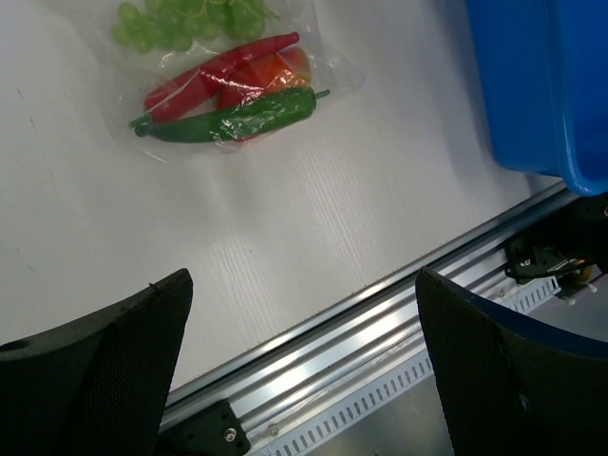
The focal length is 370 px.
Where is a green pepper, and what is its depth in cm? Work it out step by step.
Position in the image: (238, 118)
Edges: (157, 138), (316, 101)
Span in pixels = sqrt((316 - 157)^2 + (138 - 101)^2) = 163 px
Real span ≈ 15.2 cm
Depth = focal length * real span / span in pixels = 370 * 15.2 / 163 = 34.5 cm
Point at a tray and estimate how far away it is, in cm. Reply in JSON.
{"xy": [532, 85], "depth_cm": 38.9}
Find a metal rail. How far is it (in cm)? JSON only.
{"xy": [380, 352], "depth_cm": 46.8}
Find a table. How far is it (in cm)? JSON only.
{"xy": [286, 218], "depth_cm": 41.3}
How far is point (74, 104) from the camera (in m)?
0.340
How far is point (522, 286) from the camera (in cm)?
52.7
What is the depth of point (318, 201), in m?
0.422
